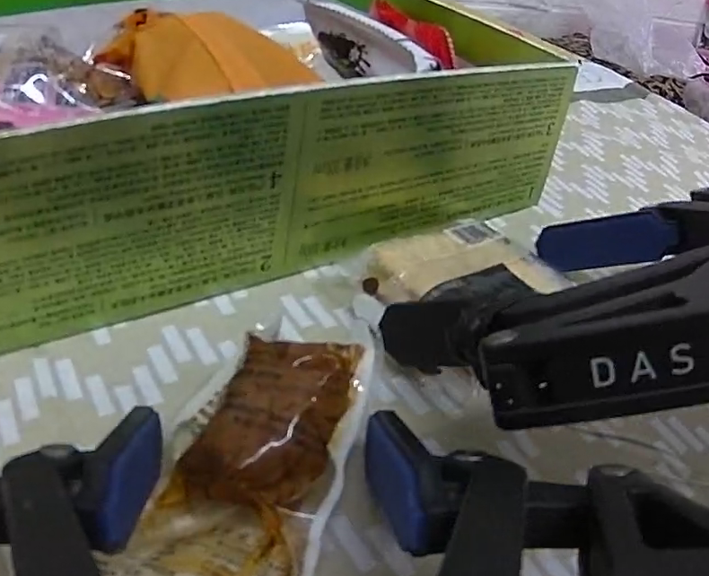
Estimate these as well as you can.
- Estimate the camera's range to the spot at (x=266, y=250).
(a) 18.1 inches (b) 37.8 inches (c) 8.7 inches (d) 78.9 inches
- c
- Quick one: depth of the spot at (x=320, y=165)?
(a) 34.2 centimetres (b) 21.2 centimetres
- b
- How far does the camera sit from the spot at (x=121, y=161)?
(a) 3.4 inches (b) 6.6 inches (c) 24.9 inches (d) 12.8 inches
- b
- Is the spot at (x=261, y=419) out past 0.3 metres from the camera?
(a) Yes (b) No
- b
